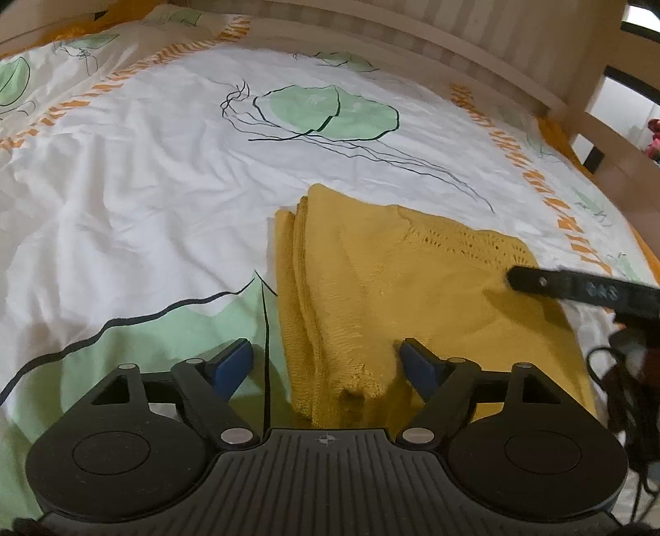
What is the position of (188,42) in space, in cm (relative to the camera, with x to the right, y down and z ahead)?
(-37.3, -62.8, 58.4)

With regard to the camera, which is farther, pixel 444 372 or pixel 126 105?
pixel 126 105

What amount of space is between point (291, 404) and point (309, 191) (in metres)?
0.130

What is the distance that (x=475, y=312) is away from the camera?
158mm

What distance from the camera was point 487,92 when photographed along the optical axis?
902 mm

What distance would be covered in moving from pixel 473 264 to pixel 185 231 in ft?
0.605

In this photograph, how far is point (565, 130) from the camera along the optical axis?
87.6 centimetres

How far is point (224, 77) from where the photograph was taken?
1.416ft

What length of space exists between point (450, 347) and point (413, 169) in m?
0.242

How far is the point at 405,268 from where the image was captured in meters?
0.167

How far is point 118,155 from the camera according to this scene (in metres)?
0.215

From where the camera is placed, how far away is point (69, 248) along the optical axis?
0.139 meters

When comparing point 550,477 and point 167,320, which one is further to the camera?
point 167,320

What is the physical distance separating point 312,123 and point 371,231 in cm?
25.2

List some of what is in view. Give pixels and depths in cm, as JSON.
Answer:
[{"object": "white bed sheet", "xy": [144, 185], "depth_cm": 19.7}, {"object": "mustard-yellow knitted garment", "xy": [392, 288], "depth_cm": 15.6}]

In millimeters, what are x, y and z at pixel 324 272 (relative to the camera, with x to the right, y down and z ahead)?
(-1, -2, 145)

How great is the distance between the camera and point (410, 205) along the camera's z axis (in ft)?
0.876

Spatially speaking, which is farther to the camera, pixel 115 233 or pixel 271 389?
pixel 115 233
